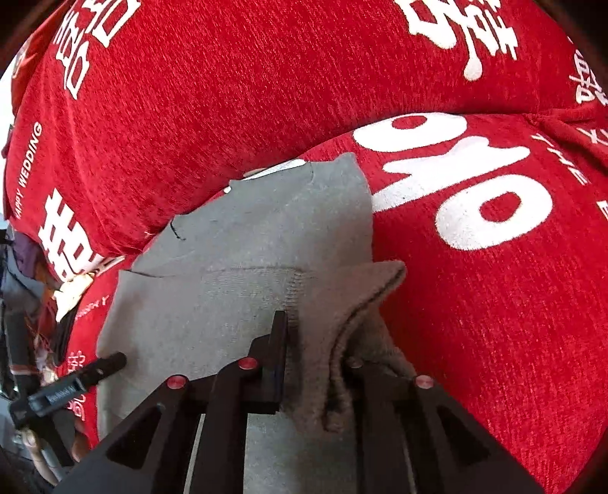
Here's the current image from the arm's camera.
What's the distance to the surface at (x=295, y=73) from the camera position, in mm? 167 mm
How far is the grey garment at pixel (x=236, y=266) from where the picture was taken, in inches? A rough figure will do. 8 in
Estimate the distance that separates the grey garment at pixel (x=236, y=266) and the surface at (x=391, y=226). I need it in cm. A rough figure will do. 13 cm
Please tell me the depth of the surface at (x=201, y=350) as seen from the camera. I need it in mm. 164 mm
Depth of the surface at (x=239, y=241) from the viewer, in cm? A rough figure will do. 21 cm
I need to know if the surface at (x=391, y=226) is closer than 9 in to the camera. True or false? true
